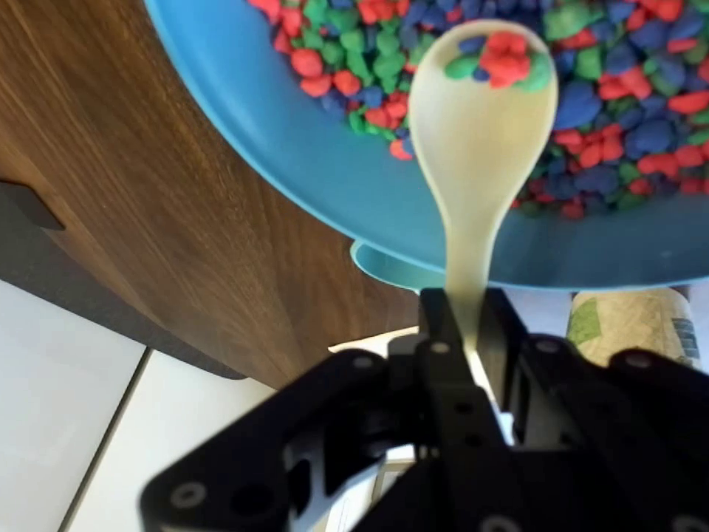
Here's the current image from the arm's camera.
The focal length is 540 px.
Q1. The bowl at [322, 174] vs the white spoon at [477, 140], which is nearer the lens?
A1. Closer: the white spoon

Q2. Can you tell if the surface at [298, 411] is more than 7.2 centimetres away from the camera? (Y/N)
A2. Y

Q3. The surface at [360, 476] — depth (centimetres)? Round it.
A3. It's roughly 12 centimetres from the lens.

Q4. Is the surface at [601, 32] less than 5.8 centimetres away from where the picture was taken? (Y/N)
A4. N

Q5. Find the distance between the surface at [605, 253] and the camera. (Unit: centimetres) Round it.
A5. 17 centimetres from the camera.

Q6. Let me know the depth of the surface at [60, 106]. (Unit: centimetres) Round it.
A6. It's about 28 centimetres away.

